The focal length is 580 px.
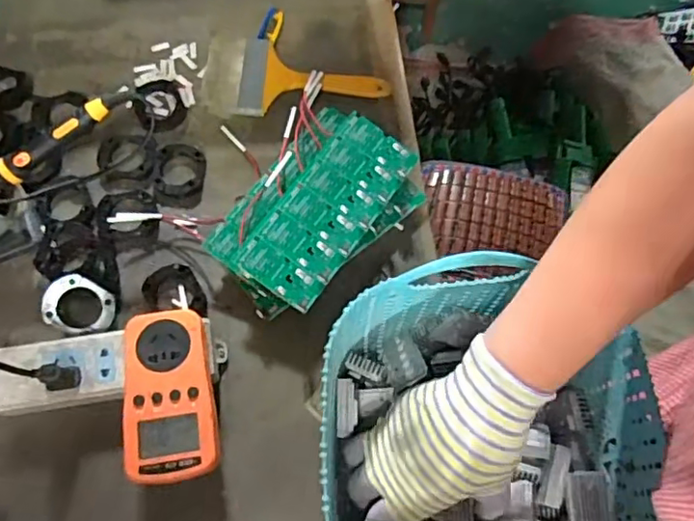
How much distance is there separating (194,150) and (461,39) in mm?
1271

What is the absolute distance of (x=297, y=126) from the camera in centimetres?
57.7

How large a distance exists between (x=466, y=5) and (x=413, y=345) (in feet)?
4.821

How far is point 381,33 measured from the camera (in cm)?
67.1

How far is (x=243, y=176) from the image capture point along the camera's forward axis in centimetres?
59.2

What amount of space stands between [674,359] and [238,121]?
0.485m

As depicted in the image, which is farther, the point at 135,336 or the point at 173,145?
the point at 173,145

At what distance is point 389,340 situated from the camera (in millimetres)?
501

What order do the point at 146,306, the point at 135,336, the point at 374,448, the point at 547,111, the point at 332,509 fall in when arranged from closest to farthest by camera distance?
the point at 332,509
the point at 374,448
the point at 135,336
the point at 146,306
the point at 547,111

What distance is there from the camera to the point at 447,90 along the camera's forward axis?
1.563m

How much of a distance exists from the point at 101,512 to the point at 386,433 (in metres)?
0.252

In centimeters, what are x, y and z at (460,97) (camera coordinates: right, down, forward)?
(30.5, -43.7, 155.9)

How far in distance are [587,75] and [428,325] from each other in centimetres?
121.7

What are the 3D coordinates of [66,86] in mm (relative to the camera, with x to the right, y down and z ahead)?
(-298, -184, 614)

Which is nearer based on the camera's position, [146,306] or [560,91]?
[146,306]

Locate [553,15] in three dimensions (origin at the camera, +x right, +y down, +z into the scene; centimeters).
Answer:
(63.1, -74.6, 176.8)

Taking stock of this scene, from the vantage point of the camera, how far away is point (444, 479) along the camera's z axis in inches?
14.68

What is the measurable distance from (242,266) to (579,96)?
120.0cm

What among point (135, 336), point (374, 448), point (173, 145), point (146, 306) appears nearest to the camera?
point (374, 448)

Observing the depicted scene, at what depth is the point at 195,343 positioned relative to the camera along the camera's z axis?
0.464 meters

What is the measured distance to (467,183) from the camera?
91.1cm

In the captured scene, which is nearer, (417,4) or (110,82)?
(110,82)

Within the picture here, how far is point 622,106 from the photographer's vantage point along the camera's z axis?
141.6 centimetres
